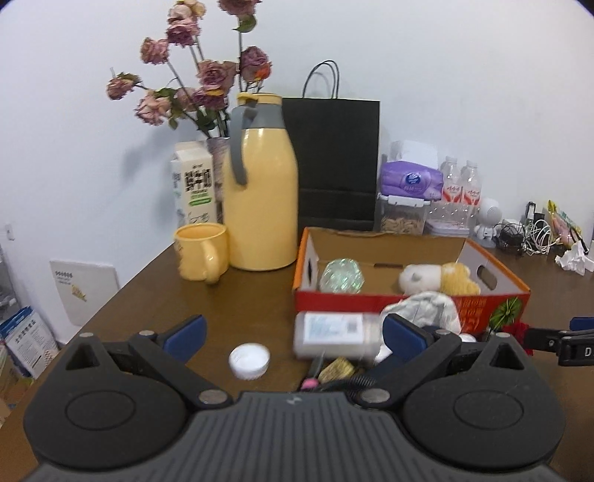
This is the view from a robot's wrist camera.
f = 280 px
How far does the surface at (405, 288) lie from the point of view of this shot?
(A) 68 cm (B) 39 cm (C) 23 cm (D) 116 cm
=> B
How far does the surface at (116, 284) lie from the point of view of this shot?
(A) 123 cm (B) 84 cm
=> B
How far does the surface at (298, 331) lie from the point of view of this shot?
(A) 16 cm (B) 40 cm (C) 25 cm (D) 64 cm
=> C
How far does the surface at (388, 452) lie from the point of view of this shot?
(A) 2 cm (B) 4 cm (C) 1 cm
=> B
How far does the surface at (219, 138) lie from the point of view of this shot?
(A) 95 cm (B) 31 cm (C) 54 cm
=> C
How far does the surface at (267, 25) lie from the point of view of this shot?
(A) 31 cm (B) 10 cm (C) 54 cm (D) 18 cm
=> C
